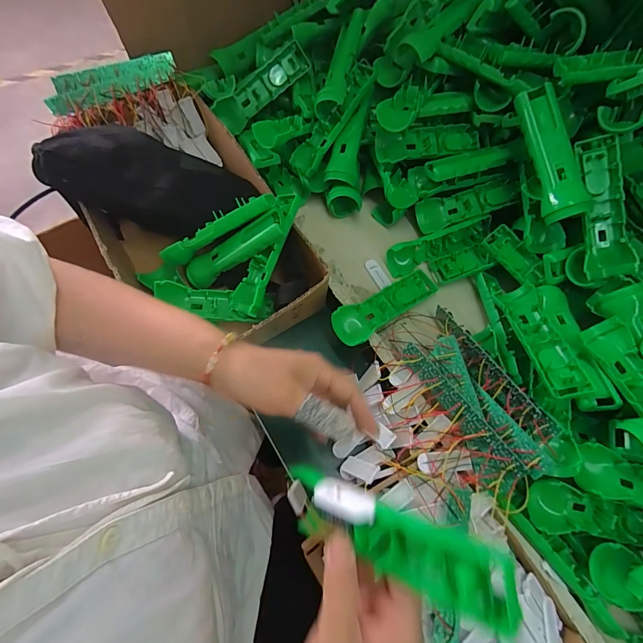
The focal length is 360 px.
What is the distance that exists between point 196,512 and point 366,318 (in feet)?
0.941

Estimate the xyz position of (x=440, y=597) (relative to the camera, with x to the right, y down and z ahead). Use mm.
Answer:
(65, 151, 195)

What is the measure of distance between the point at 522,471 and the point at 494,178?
37.3 cm

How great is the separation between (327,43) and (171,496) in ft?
2.101

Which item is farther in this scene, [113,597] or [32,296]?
[32,296]

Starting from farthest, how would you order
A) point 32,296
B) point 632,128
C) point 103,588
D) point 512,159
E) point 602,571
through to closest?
point 512,159 > point 632,128 > point 602,571 > point 32,296 > point 103,588

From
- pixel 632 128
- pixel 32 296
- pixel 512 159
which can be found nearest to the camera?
pixel 32 296

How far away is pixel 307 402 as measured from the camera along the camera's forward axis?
0.875 feet

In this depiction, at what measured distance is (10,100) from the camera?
1.272m

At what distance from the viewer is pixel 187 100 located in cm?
52.8

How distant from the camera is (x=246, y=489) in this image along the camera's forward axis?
0.446 meters

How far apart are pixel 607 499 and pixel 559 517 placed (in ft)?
0.157

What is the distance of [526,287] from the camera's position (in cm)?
45.1

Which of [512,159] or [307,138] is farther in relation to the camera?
[307,138]

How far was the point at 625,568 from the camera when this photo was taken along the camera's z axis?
0.330 meters

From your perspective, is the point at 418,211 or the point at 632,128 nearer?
the point at 632,128

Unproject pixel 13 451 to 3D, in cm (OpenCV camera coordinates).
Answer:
(-15.9, 6.7, 18.3)

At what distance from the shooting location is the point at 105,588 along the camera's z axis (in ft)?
0.616

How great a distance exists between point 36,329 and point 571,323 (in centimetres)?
52.9

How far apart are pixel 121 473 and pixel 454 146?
1.759 ft

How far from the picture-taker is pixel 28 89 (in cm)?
131.2

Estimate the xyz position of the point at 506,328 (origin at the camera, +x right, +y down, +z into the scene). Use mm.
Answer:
(236, 9, 453)

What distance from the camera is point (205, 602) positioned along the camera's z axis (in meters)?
0.248
